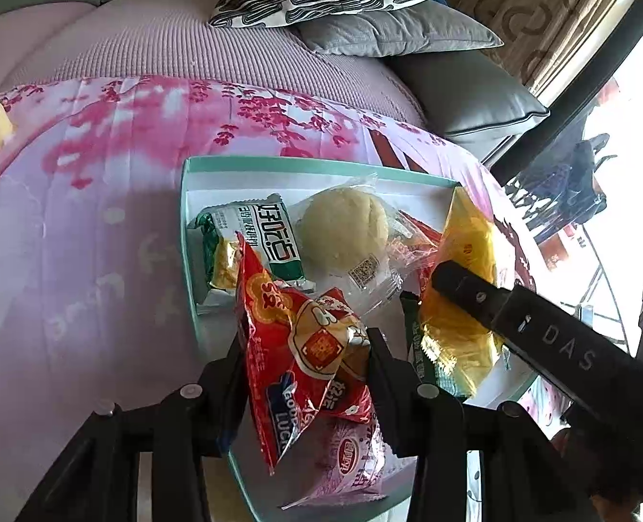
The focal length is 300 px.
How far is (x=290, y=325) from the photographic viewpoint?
9.7 centimetres

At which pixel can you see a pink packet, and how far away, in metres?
(351, 464), 0.108 metres

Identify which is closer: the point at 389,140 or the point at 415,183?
the point at 415,183

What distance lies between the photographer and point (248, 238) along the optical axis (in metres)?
0.158

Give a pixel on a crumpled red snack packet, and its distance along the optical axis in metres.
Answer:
(302, 353), 0.093 metres

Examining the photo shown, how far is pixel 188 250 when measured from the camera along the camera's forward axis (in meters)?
0.149

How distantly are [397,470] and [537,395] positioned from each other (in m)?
0.218

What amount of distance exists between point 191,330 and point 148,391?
4.3 cm

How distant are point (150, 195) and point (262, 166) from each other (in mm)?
82

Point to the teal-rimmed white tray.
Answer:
(186,219)

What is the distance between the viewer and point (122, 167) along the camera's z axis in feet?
0.570

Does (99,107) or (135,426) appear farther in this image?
(99,107)

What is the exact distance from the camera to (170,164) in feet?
0.635

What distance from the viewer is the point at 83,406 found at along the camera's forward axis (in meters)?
0.100

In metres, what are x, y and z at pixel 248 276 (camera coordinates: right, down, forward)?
(-0.025, 0.005, 0.099)

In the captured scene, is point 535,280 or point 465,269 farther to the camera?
point 535,280

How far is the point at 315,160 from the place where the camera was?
0.709 feet

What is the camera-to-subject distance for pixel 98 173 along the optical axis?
6.42 inches

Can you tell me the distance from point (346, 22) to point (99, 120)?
1.348 feet

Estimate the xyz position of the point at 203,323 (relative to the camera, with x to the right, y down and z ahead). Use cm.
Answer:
(-6.5, 3.4, 15.2)

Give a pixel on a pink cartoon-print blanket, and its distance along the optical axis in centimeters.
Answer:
[81,228], 14.2 centimeters
